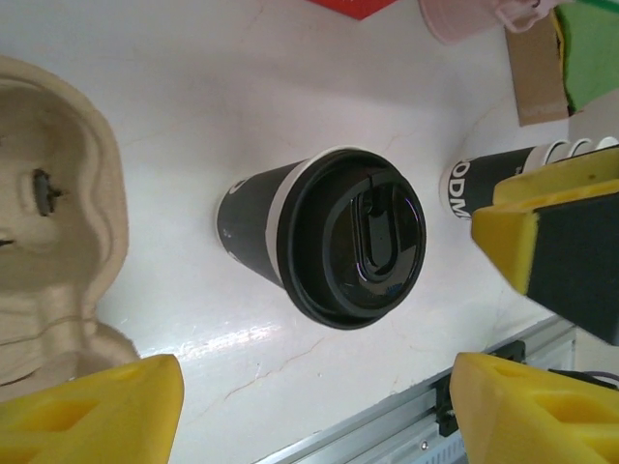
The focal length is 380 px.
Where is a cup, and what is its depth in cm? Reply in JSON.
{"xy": [329, 237], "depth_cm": 16.2}
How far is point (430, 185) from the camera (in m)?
0.406
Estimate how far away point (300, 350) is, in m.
0.319
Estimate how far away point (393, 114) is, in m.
0.363
